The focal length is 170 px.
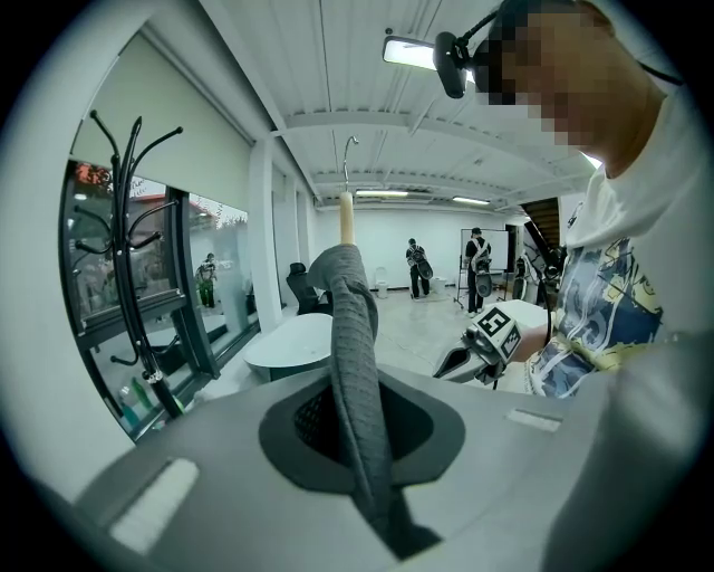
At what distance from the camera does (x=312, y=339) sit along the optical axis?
1838mm

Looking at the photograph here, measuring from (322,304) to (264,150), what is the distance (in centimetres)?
218.7

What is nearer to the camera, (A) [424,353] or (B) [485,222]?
(A) [424,353]

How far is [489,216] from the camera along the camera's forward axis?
4.497 m

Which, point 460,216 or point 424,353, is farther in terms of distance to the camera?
point 460,216

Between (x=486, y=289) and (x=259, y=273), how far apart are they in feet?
11.163

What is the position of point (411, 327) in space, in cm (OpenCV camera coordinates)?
(88.8, 71.9, 263.2)

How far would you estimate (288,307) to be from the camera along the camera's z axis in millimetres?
2642

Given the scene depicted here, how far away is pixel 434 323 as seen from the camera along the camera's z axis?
270.1 centimetres

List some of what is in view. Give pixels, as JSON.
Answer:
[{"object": "fabric", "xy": [357, 369]}, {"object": "rack", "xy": [125, 261]}]

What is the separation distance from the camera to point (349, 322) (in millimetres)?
93

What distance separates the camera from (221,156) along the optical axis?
948 mm

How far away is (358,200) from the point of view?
4161mm

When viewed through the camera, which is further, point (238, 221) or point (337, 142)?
point (337, 142)

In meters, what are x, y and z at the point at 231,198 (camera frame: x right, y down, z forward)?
(-1.105, -0.757, 1.188)

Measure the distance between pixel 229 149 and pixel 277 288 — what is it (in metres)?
1.489

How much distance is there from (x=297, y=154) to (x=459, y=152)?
2.587 meters

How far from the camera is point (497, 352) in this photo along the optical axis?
9.76 inches
